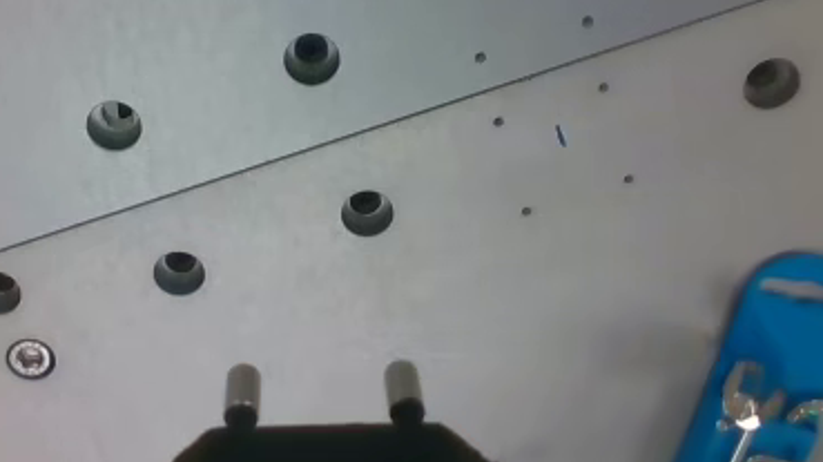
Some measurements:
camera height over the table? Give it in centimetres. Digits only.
41.8
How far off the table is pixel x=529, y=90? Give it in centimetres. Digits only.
0.0
